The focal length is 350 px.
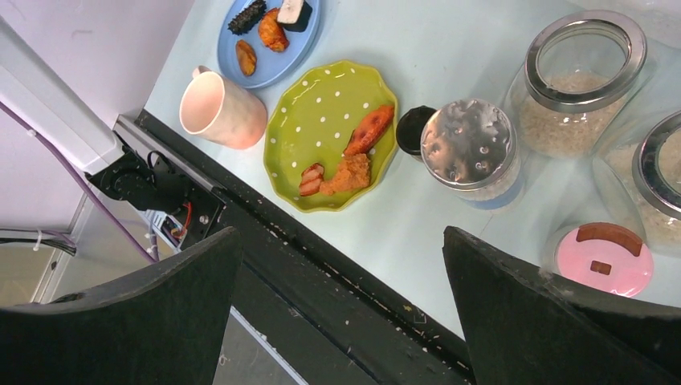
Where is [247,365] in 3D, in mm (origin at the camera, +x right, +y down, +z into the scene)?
(-124, 222, 445)

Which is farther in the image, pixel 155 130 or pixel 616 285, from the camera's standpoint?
pixel 155 130

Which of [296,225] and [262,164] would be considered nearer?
[296,225]

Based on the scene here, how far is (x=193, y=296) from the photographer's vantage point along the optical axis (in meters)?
0.101

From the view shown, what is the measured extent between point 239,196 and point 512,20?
1.386 feet

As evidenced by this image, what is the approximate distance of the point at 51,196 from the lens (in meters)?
0.704

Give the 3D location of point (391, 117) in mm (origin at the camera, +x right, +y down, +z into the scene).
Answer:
(53, -85, 383)

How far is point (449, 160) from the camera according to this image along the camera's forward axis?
0.217 metres

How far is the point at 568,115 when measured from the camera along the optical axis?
24.4 cm

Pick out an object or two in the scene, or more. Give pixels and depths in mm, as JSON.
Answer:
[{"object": "pink-lidded jar", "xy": [604, 255], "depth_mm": 203}, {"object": "shaker", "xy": [470, 148], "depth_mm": 212}, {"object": "rice jar", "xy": [579, 80], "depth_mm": 230}]

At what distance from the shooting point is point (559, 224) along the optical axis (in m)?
0.308

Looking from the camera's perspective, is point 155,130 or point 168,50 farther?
point 168,50

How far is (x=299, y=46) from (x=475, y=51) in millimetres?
246

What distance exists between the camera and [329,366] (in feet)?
1.271

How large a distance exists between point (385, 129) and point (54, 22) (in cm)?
62.3

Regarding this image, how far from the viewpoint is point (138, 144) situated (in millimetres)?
675

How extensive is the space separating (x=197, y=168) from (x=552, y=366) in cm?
59.4

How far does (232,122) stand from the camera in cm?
45.5
